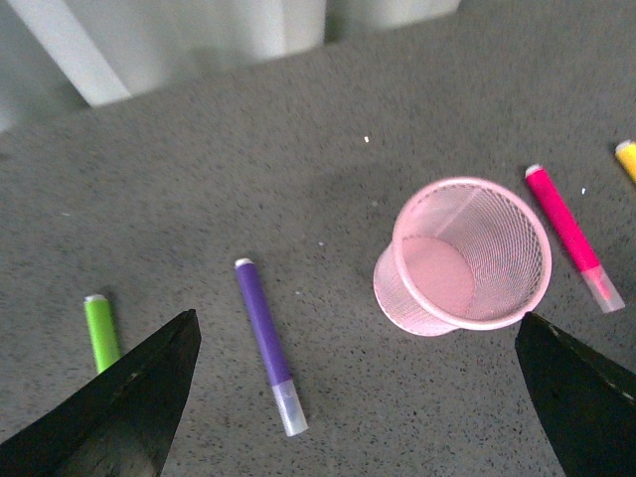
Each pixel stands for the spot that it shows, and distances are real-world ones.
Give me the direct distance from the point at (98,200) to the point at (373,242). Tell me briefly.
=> Approximately 238 mm.
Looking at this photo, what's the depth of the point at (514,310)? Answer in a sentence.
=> It's about 217 mm away.
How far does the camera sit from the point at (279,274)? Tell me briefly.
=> 320 mm.
